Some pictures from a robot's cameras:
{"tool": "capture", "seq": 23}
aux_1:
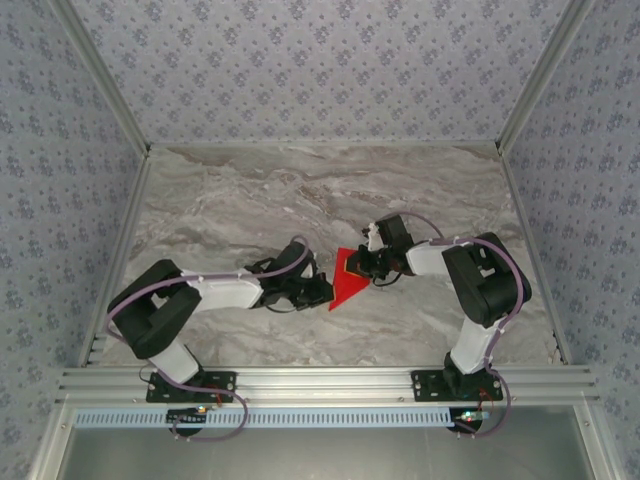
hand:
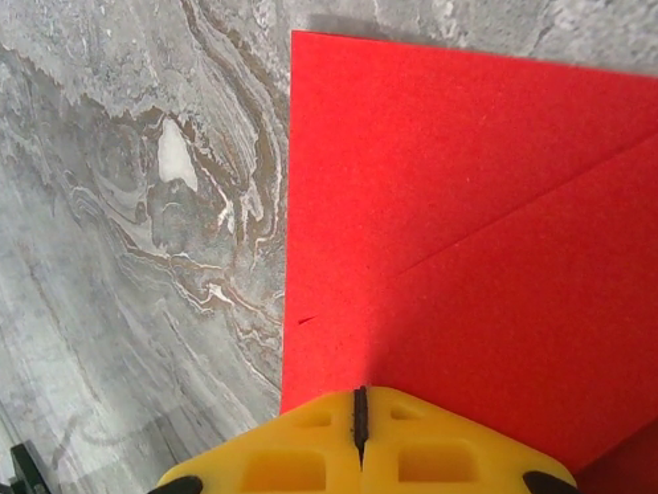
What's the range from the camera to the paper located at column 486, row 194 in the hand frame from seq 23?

It's about 67 millimetres away.

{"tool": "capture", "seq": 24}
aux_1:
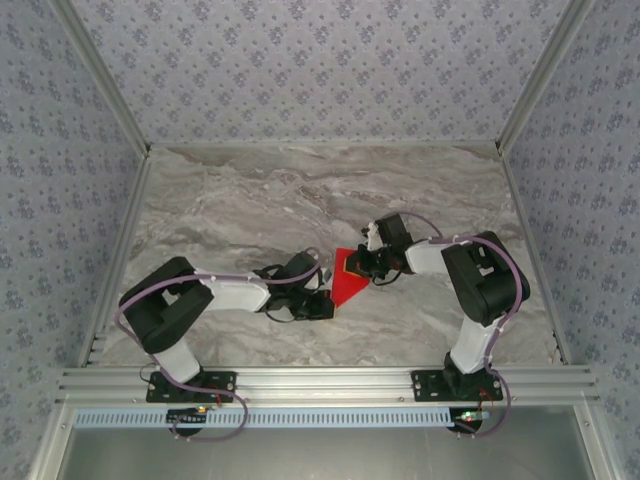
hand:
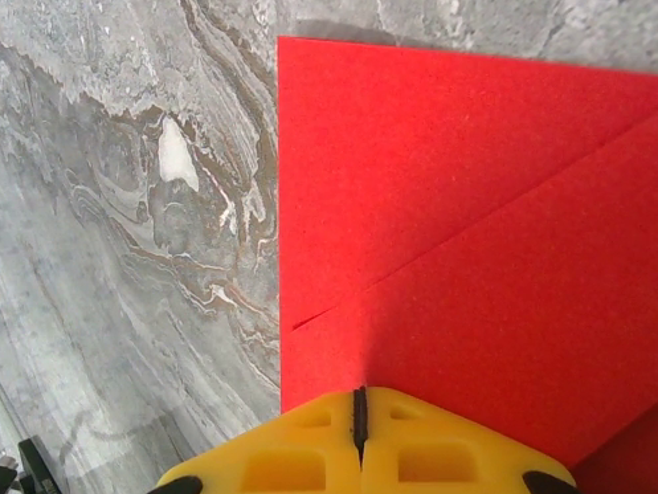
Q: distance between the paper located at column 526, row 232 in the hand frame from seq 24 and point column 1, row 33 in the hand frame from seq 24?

Somewhere around 263 millimetres.

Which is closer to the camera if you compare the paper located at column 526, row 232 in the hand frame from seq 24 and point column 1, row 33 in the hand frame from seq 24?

It looks like the paper located at column 526, row 232 in the hand frame from seq 24 is nearer.

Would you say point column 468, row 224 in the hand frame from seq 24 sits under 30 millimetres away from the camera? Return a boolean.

False

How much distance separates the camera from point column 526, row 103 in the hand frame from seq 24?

That's 60 millimetres.

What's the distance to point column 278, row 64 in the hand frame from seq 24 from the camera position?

Maybe 93 millimetres.

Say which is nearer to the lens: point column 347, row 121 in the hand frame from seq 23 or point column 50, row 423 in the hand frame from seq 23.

Point column 347, row 121 in the hand frame from seq 23 is nearer the lens.

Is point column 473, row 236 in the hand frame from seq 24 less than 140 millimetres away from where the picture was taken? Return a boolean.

True

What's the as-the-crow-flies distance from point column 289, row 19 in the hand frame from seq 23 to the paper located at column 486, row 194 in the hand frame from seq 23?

Straight line: 49 millimetres.

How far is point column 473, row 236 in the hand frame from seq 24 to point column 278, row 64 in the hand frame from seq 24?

Best guess: 48 millimetres.

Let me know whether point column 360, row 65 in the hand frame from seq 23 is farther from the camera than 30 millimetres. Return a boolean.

True

